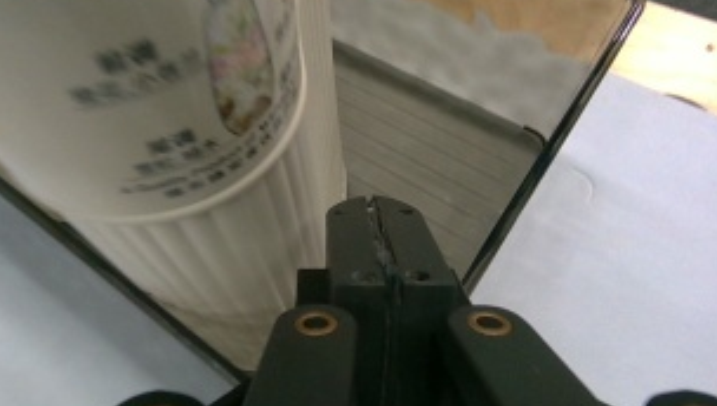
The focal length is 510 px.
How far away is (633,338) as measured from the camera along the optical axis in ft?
0.59

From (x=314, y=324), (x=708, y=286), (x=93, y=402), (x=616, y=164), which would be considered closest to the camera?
(x=314, y=324)

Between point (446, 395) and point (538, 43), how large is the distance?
0.15m

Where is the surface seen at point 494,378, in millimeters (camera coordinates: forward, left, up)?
(61, -16, -21)

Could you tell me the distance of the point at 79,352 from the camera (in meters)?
0.18

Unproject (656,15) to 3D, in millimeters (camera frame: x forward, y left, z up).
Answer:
(280, -156, 99)

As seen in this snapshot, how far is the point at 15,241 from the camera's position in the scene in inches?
7.79

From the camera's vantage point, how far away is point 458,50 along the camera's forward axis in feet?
0.70

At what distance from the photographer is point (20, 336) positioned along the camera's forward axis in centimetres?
17.9

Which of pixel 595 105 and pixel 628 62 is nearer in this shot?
pixel 595 105

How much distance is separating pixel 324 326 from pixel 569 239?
0.15m

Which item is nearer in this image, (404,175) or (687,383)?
(687,383)

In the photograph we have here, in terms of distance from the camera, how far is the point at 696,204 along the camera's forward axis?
20.5cm

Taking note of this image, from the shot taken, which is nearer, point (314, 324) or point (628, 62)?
point (314, 324)

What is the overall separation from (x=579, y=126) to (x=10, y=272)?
0.787 ft

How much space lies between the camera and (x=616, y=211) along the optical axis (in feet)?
0.67

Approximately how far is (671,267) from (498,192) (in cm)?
6.6

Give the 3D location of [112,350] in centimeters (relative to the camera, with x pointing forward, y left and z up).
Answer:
(17.7, 8.8, -5.3)

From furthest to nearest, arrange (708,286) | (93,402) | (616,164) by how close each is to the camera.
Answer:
(616,164) > (708,286) > (93,402)

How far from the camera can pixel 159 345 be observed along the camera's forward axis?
178 millimetres

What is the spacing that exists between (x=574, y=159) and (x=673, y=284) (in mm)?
59

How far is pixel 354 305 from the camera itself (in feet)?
0.26

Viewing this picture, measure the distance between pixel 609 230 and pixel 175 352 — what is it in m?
0.17
